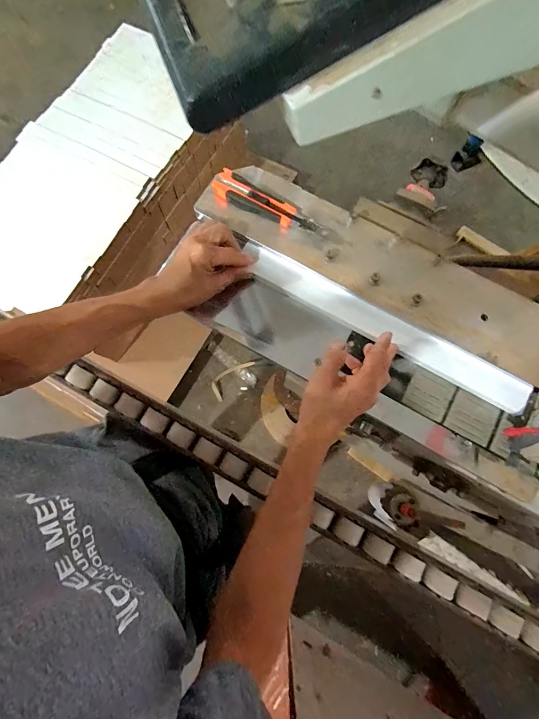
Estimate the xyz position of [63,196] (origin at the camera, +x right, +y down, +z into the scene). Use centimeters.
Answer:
(-63.0, -49.8, 100.8)

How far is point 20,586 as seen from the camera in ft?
0.602

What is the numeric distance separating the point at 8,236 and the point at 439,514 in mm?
1360

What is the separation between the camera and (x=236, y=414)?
1.388 m

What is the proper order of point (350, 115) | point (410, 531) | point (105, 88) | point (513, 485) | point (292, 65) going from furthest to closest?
point (105, 88) → point (410, 531) → point (513, 485) → point (350, 115) → point (292, 65)

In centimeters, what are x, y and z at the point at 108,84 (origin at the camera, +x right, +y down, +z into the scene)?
(-48.7, -83.3, 100.2)

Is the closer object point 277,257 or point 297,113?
point 297,113

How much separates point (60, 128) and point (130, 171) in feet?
0.805

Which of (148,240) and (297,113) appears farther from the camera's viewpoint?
(148,240)

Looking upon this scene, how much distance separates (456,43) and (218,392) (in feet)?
4.171

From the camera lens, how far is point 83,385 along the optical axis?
1.514 ft

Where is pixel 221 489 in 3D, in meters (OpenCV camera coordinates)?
(-0.089, 0.239, 0.608)

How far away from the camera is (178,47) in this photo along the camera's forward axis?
0.201m

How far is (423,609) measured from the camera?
1.176 metres

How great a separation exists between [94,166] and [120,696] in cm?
116.0

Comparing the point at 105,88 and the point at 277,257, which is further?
the point at 105,88

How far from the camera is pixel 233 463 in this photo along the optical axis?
44.3 cm

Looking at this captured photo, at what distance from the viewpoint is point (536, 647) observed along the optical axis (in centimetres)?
39.5

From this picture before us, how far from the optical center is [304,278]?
46.7 cm

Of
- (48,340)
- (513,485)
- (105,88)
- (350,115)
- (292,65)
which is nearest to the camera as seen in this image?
(292,65)

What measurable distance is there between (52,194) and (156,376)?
664mm

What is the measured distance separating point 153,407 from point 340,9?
1.401 feet

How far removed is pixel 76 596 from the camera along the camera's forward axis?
8.07 inches
